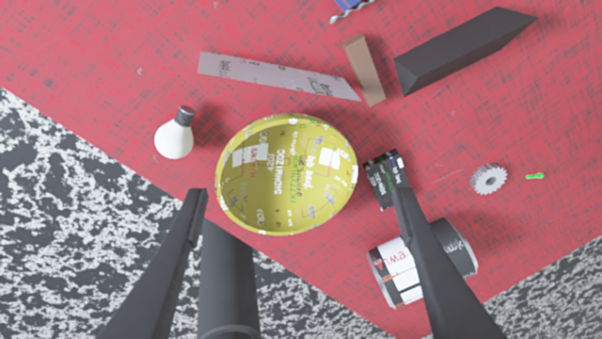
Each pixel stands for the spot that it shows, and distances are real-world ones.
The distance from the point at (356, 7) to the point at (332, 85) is 63 mm.
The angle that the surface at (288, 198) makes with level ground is 32 deg.
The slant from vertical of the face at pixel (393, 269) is 28 deg.
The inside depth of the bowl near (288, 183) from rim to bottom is 39 mm.
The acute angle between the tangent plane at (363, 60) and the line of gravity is 90 deg.
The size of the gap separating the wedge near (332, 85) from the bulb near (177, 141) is 35 mm.
